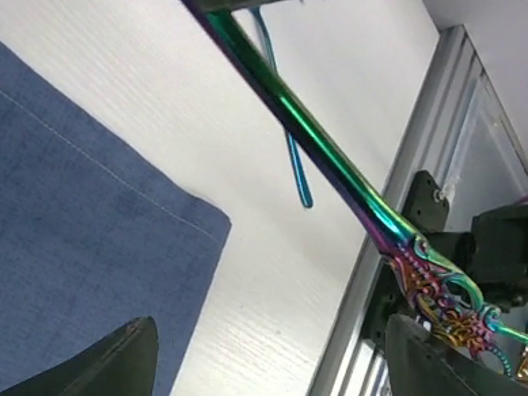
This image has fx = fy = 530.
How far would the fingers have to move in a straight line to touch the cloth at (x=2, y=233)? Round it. 0.18 m
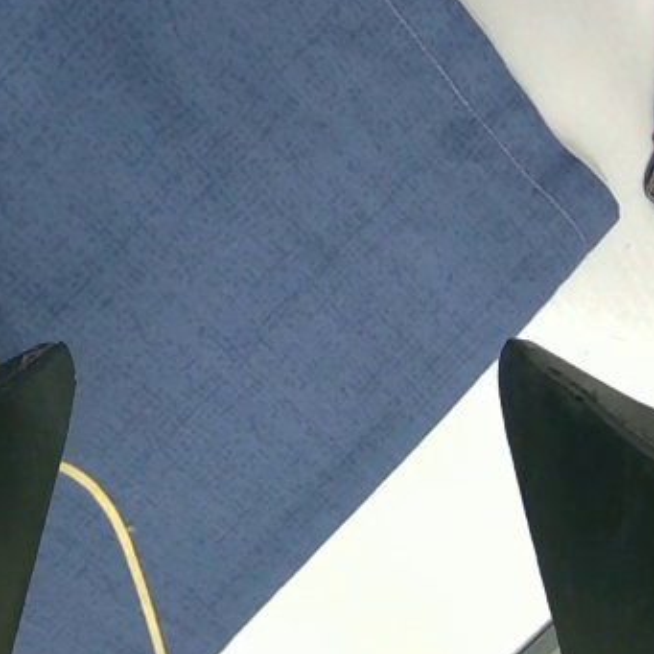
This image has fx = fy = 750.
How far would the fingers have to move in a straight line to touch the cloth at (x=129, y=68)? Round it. 0.13 m
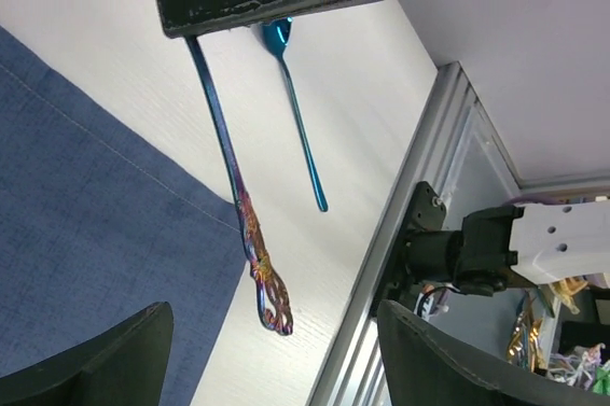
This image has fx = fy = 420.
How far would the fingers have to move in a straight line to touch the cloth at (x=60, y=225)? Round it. 0.19 m
